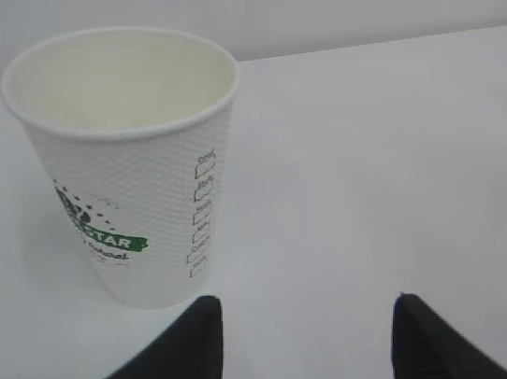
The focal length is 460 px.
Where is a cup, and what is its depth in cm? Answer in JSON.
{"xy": [132, 167], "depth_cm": 16.0}
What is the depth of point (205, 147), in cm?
17.5
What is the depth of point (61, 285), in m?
0.237
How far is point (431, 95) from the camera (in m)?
0.431
